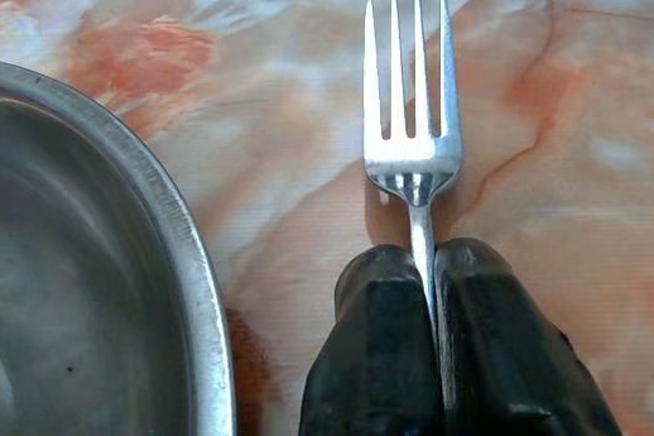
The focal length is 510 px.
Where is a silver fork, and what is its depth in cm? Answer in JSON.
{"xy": [416, 166], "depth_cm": 12.6}
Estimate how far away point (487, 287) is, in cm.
8.1
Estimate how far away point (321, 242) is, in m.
0.123
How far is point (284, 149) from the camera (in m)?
0.141
